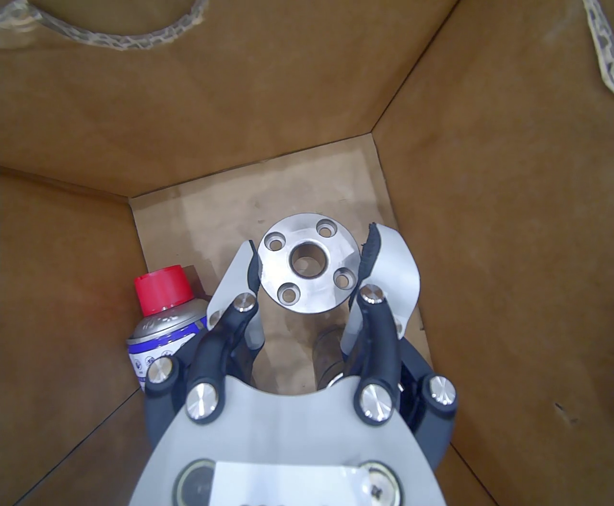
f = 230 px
Operator: Find the depth of the spot at (44, 374). I need it in inches.
Robot: approx. 4.0 in
Operator: Say which is nearer to the lens: the spot at (143, 328) or the box floor at (205, 214).
Robot: the spot at (143, 328)
Operator: At what distance from the camera does the red cap at (163, 288) appear (inches)?
Robot: approx. 5.9 in
Operator: is the camera less than 6 in away from the spot at (159, 117)
Write 1 for yes and 0 for no.
Robot: 1
